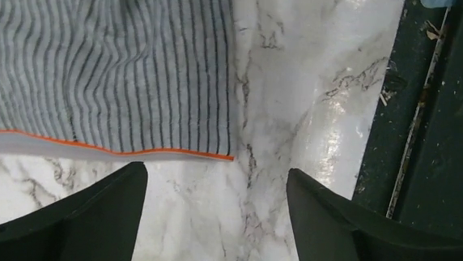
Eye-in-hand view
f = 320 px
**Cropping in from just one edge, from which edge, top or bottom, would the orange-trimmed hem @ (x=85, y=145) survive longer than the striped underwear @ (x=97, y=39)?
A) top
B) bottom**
A) top

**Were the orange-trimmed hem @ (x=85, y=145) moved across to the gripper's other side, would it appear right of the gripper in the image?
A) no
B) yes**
B) yes

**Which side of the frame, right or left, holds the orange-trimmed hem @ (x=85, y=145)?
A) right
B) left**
B) left

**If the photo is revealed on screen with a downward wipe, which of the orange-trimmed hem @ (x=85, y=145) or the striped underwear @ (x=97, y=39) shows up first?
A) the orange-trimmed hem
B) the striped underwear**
B) the striped underwear

